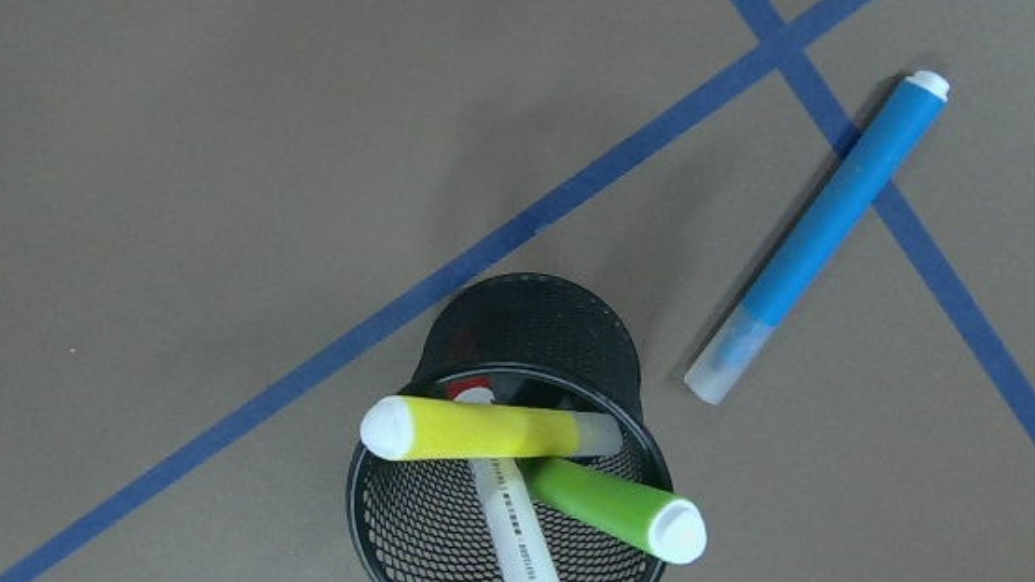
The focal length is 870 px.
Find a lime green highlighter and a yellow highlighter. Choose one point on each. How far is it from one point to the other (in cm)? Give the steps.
Lime green highlighter: at (603, 500), depth: about 23.0 cm
Yellow highlighter: at (483, 429), depth: about 24.0 cm
Difference across the image: about 3.6 cm
Depth difference = 24.0 - 23.0 = 1.0 cm
Total distance = sqrt(difference across the image^2 + depth difference^2) = sqrt(3.6^2 + 1.0^2) = 3.7 cm
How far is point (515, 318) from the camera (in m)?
0.28
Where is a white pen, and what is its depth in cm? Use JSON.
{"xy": [524, 568], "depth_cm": 23.2}
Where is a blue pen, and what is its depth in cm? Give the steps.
Pixel: (817, 234)
Edges: (698, 394), (937, 74)
Apparent size = sqrt((937 - 698)^2 + (394 - 74)^2) = 399 px
Physical size: about 13.3 cm
Depth = focal length * physical size / apparent size = 870 * 13.3 / 399 = 29.0 cm
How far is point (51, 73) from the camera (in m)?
0.32
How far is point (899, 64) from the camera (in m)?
0.29
